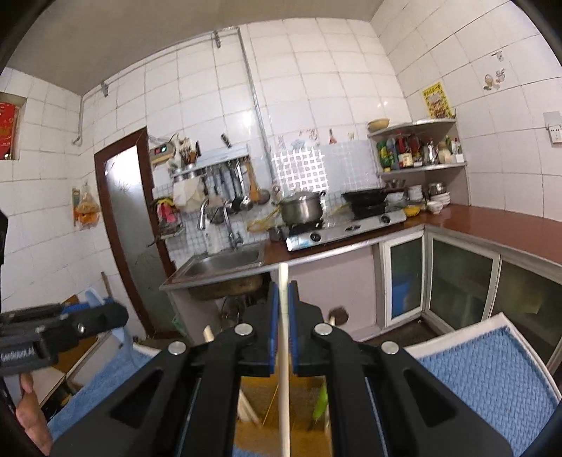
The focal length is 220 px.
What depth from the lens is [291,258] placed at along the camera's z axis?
105.8 cm

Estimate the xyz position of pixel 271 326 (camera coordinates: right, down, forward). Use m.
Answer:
(-0.004, 0.039, 0.084)

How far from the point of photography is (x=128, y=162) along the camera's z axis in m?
1.439

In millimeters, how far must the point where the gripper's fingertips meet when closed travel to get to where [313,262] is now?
978

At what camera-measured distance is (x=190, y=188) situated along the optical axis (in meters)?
1.352

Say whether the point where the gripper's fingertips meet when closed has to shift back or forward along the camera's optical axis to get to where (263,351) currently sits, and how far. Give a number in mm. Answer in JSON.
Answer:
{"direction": "back", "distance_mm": 59}

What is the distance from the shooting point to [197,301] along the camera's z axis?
51.89 inches

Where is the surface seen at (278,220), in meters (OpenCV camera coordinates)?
(-0.025, -0.072, 1.556)

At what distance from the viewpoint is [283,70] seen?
139.4 cm

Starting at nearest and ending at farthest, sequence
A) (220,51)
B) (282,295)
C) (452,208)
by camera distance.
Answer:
(282,295), (452,208), (220,51)

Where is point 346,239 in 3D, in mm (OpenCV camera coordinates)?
(343, 45, 1102)

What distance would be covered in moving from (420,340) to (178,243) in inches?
73.81

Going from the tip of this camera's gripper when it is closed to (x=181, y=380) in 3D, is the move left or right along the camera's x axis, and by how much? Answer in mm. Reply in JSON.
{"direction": "left", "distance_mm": 34}

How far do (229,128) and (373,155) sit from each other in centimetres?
114.9

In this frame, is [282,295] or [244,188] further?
[244,188]

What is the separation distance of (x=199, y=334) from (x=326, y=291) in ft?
2.714

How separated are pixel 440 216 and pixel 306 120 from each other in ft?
3.828

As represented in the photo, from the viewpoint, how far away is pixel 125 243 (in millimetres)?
1562

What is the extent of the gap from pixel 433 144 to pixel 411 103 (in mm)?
503

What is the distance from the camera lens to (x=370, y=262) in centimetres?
113.9

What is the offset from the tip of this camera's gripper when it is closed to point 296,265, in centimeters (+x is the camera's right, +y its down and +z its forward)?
(7.3, 13.8, 94.6)

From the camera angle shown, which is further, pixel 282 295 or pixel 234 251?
pixel 234 251

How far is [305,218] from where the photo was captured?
46.84 inches

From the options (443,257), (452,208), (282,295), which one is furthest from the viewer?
(452,208)

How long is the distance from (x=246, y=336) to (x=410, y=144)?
5.833 feet

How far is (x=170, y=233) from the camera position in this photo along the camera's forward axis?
1.377 metres
